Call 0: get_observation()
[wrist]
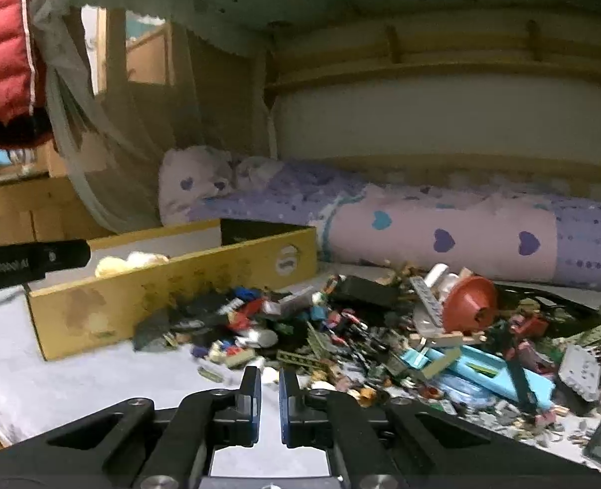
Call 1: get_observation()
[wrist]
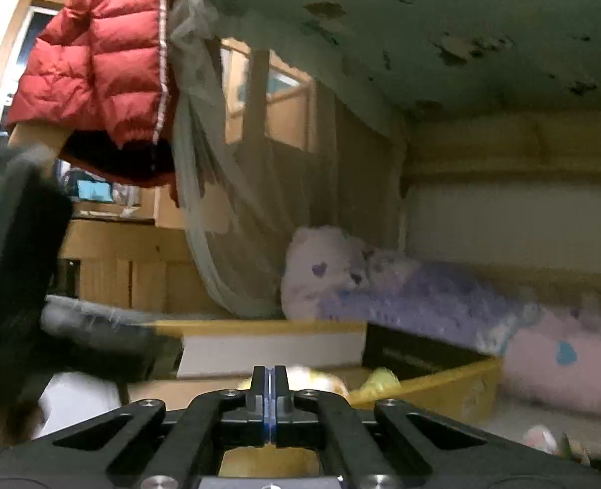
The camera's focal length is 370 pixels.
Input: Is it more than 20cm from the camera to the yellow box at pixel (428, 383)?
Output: Yes.
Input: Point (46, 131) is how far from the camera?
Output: It's roughly 61.1cm from the lens.
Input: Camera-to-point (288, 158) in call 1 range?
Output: Estimated at 113.8cm.
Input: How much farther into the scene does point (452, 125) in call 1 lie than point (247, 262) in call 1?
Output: 48.3cm.
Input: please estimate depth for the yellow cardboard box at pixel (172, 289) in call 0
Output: Approximately 50.4cm.
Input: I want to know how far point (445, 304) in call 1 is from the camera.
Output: Looks like 76.1cm.
